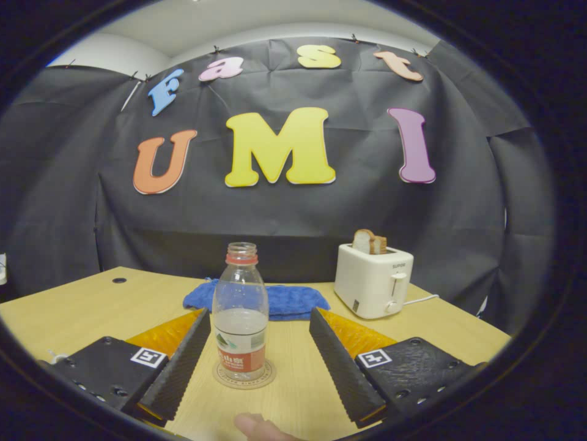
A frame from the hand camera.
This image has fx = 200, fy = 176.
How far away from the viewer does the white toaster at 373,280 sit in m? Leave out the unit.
0.370

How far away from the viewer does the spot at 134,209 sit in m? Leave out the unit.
0.660

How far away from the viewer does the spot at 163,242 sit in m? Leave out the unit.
0.644

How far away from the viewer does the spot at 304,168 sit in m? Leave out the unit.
0.601

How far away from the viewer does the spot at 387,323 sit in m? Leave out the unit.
0.349

